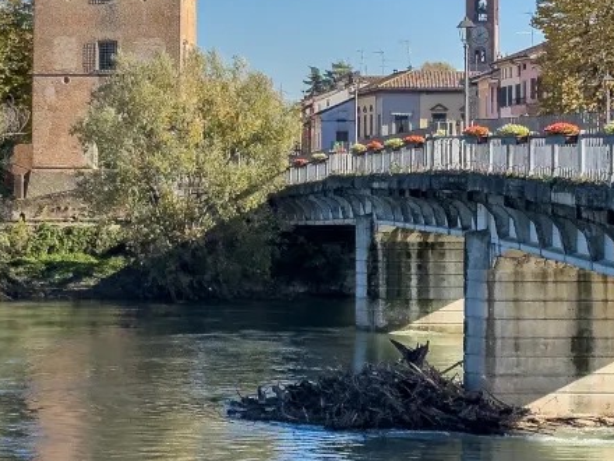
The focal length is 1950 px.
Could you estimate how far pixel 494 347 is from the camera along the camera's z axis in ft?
126

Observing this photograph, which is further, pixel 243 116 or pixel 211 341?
pixel 243 116

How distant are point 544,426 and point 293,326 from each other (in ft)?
99.0

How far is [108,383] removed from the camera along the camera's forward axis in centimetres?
4654

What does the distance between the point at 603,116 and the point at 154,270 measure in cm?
3107

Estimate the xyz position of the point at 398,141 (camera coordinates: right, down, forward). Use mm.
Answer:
(2648, -2564, 56483)

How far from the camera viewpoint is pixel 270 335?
6159 centimetres

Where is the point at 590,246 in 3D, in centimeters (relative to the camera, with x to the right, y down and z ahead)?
(454, 26, 3110)

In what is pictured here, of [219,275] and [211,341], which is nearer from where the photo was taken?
[211,341]

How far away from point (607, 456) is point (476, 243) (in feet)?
26.4

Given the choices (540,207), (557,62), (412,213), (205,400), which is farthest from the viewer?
(557,62)

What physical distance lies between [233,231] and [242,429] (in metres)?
39.4

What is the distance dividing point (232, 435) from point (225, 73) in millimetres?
44581

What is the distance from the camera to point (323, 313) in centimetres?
7271

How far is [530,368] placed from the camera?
38323 millimetres

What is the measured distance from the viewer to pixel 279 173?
256ft

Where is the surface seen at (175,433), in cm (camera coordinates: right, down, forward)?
(-251, 387, 3719)

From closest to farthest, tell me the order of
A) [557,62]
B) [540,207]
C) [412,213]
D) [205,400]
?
1. [540,207]
2. [205,400]
3. [412,213]
4. [557,62]

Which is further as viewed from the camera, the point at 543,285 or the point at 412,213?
the point at 412,213

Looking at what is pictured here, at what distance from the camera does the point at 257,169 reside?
77763mm

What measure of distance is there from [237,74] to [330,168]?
541 inches

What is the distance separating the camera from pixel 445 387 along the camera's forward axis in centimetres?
3792

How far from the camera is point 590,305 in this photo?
126 ft
